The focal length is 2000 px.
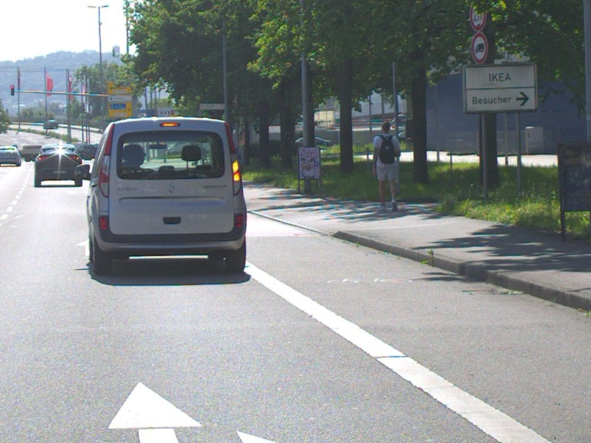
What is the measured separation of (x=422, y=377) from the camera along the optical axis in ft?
41.0

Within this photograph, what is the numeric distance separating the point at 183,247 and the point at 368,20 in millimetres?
32553

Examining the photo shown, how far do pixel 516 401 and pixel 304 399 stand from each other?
120cm

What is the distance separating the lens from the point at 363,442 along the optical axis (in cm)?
986

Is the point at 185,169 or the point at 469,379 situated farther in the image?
the point at 185,169

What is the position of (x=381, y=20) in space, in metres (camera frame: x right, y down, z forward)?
(2.31, -5.40, 54.06)

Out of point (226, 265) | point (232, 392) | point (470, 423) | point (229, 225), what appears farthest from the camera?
point (226, 265)

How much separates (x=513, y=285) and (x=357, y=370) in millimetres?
7841

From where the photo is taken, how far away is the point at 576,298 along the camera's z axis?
17965 mm

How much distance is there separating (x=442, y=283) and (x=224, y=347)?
6.39 m

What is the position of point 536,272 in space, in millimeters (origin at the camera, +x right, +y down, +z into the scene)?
(2475, 517, 20659)

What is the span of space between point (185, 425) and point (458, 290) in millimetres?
9591

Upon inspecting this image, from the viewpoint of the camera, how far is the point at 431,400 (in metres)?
11.4

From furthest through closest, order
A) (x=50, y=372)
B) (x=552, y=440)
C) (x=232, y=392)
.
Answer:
(x=50, y=372)
(x=232, y=392)
(x=552, y=440)

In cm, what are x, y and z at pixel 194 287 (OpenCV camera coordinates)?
(-104, 68, 2075)

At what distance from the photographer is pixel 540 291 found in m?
19.5

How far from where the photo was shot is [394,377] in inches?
498

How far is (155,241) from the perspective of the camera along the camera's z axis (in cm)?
2211

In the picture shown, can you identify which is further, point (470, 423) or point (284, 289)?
point (284, 289)

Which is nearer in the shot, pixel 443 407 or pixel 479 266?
pixel 443 407

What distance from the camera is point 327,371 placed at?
12.9 metres

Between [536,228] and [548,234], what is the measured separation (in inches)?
57.4

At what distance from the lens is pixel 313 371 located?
12930mm
